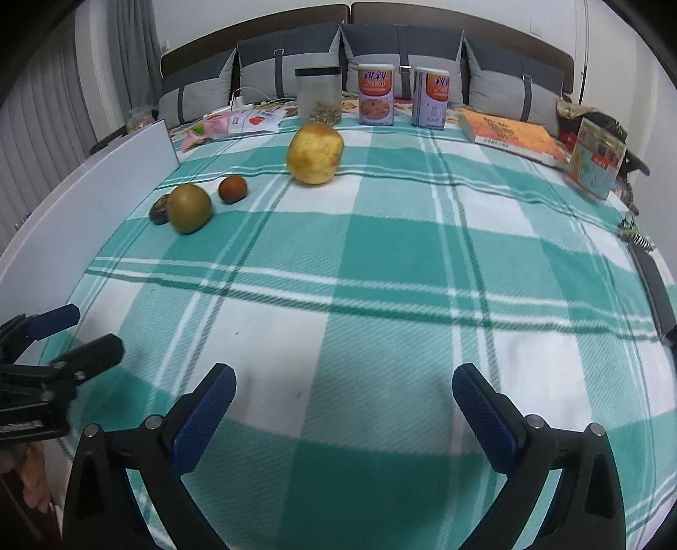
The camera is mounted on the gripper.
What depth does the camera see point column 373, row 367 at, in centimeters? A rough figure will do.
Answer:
13 cm or so.
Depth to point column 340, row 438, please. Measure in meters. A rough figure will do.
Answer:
Approximately 0.11 m.
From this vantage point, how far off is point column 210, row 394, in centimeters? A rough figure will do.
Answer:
That's 8 cm.
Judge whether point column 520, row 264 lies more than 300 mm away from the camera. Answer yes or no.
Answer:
no
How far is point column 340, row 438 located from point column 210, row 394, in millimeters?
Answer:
Looks like 64 mm.
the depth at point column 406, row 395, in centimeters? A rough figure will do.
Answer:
12 cm or so.
